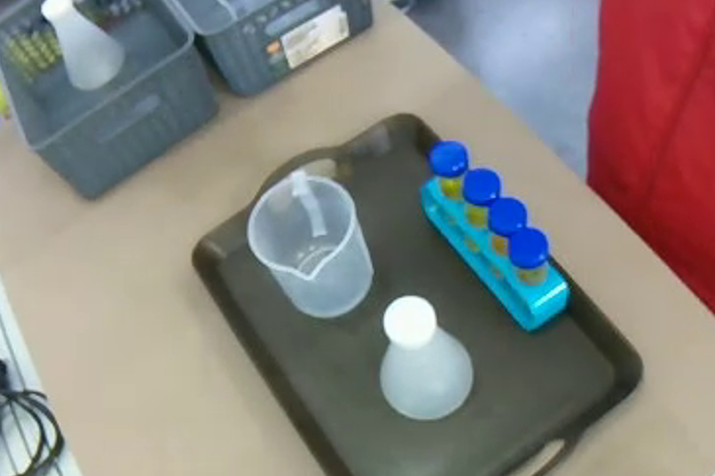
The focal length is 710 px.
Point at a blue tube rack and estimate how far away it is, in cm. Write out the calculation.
Position in the image: (537, 304)
Opposite edges: (426, 185), (557, 315)
Apparent size = sqrt((557 - 426)**2 + (315 - 185)**2) = 185 px
Real size ~ 17.4 cm
Distance from the camera = focal length * real size / apparent size = 710 * 17.4 / 185 = 66.8 cm
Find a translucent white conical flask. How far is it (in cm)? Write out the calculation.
Position in the image: (428, 369)
Opposite edges: (384, 358), (469, 358)
Apparent size = 469 - 384 = 85 px
Real size ~ 7.1 cm
Distance from the camera = focal length * real size / apparent size = 710 * 7.1 / 85 = 59.3 cm
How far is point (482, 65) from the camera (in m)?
1.964
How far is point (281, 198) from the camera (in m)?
0.626
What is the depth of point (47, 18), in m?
0.823
